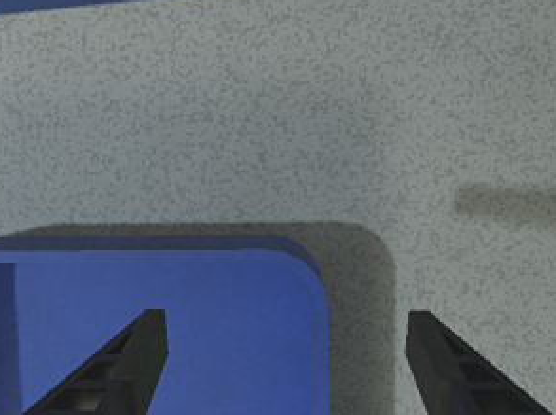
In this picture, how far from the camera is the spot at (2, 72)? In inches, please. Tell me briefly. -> 12.9in.
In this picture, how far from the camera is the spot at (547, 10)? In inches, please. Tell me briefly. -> 12.4in.
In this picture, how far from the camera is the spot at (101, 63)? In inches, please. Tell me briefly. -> 12.8in.
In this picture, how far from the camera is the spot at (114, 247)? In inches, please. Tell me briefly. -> 11.4in.
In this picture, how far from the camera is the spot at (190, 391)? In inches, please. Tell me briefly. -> 13.4in.
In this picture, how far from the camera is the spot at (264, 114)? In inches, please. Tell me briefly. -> 12.8in.
